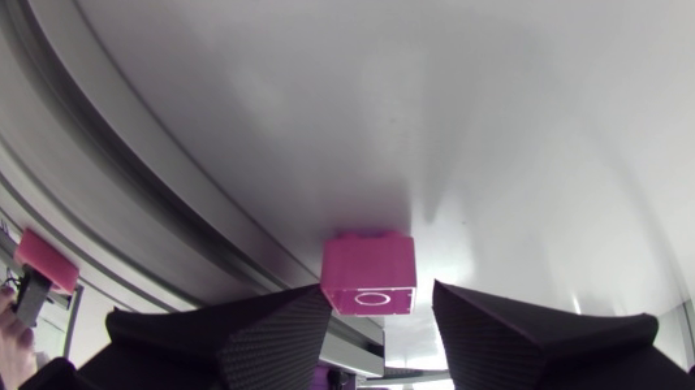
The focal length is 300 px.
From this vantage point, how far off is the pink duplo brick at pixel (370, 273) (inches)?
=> 4.2 in
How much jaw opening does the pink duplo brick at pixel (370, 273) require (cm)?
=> 3.5 cm
